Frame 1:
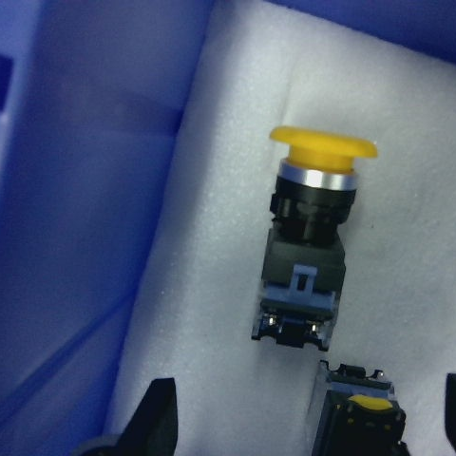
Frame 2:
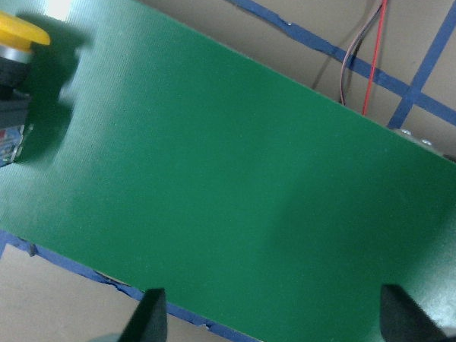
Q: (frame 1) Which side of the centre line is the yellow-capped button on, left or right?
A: Right.
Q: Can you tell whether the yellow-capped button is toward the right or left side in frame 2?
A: Left.
